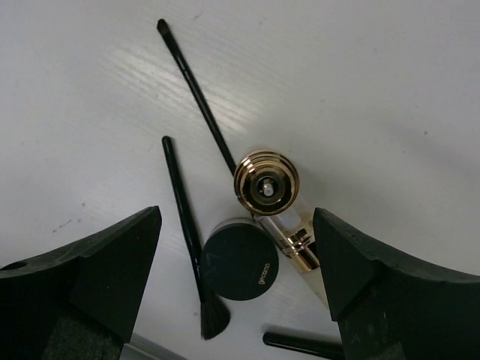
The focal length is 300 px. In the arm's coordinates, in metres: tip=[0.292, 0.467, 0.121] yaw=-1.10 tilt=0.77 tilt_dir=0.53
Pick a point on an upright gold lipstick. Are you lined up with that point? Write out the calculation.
Upright gold lipstick: at (265, 184)
Where the gripper would land, going straight down: (246, 189)
Error right in the picture ≈ 0.016 m
Error up in the picture ≈ 0.016 m
Picture right, in the arm's axes = (cos(yaw), sin(yaw)) = (cos(-1.10), sin(-1.10)) = (0.454, -0.891)
Picture up, in the arm's axes = (-sin(yaw), cos(yaw)) = (0.891, 0.454)
Move = error right * picture right + error up * picture up = 0.016 * (0.454, -0.891) + 0.016 * (0.891, 0.454) = (0.022, -0.007) m
New position = tip + move = (0.292, 0.467) + (0.022, -0.007) = (0.314, 0.460) m
Distance to move = sqrt(0.022^2 + (-0.007)^2) = 0.023 m
Lined up (within 0.02 m)? 0.023 >= 0.02, so no
